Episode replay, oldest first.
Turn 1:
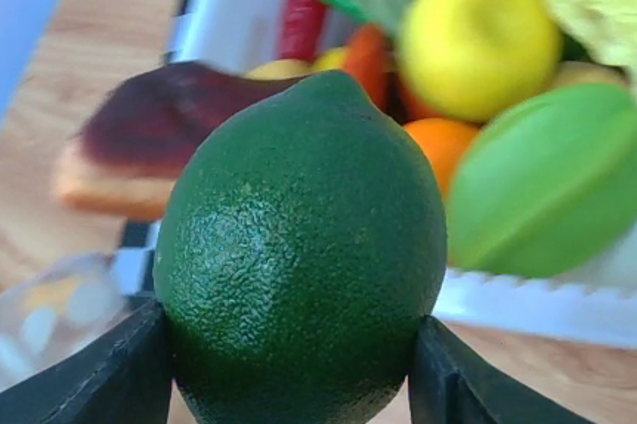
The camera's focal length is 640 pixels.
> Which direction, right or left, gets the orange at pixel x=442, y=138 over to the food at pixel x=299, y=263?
left
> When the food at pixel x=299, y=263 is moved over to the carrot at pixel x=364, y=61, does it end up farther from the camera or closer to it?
farther
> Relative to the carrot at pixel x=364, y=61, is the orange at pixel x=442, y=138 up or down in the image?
down
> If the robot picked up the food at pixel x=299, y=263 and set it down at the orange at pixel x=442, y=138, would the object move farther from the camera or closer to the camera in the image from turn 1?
farther
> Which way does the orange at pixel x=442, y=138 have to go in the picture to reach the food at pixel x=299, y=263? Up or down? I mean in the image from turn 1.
down
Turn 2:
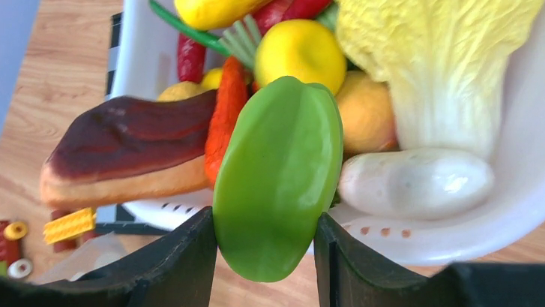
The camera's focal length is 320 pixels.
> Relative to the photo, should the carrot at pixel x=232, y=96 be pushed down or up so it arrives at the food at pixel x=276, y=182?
down
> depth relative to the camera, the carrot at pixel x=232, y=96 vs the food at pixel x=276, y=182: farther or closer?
farther
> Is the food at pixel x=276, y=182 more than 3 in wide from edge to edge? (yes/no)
no
